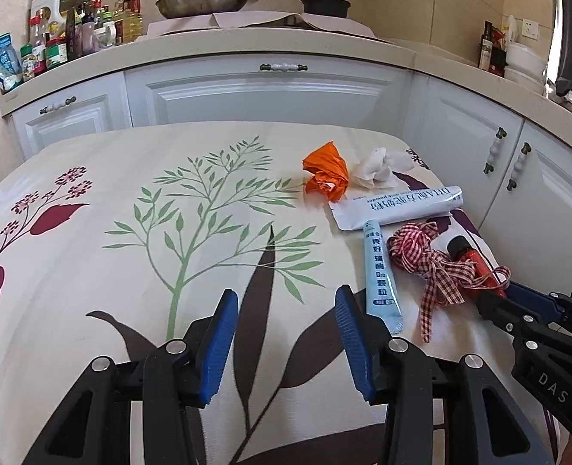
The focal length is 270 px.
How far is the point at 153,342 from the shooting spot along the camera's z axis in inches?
5.12

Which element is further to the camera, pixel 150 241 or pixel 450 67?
pixel 450 67

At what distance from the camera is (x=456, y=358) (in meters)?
0.126

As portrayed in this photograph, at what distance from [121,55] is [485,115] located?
34.13 inches

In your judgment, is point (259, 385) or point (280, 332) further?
point (280, 332)

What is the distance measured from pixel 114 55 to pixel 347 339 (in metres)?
0.691

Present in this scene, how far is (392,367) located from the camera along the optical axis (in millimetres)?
72

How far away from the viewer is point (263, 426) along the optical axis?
3.99 inches

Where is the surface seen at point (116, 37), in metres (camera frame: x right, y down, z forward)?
(-0.557, -0.637, 0.553)

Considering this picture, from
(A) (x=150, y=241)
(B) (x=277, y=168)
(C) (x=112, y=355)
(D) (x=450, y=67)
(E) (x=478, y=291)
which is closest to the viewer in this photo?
(C) (x=112, y=355)

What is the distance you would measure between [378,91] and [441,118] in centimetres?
20.3

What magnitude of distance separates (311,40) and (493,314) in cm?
65.6

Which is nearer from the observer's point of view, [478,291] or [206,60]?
[478,291]

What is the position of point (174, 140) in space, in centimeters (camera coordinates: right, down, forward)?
(-16.9, -13.9, 35.9)

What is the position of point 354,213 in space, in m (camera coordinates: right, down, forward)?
(0.058, -0.016, 0.220)

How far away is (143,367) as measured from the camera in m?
0.066

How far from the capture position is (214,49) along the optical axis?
483 millimetres

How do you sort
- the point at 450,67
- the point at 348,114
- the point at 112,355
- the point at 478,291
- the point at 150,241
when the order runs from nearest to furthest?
the point at 112,355, the point at 478,291, the point at 150,241, the point at 450,67, the point at 348,114

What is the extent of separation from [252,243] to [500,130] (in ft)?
1.913

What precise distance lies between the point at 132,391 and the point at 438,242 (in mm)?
239

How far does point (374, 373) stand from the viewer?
7.1cm

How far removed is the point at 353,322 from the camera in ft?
0.310

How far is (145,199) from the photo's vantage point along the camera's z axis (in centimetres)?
23.6
